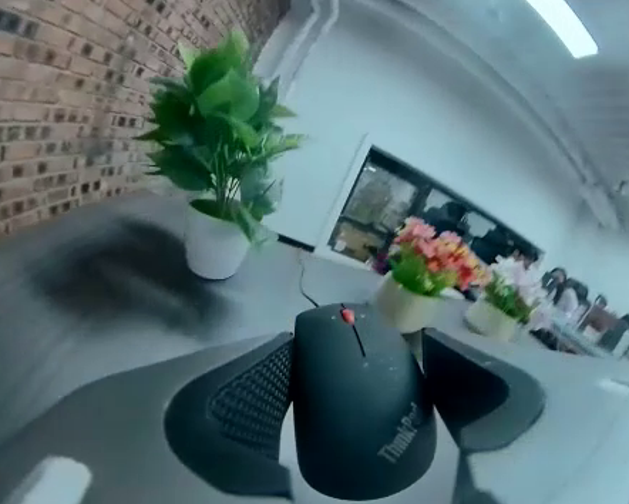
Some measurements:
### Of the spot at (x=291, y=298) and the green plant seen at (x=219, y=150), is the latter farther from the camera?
no

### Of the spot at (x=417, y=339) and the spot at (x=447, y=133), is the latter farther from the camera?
yes

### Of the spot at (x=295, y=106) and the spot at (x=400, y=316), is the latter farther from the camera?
no

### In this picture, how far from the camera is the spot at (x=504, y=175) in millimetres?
1987 mm

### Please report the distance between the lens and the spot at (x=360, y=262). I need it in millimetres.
2596 mm

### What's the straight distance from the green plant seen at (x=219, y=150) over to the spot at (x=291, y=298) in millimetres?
241 mm

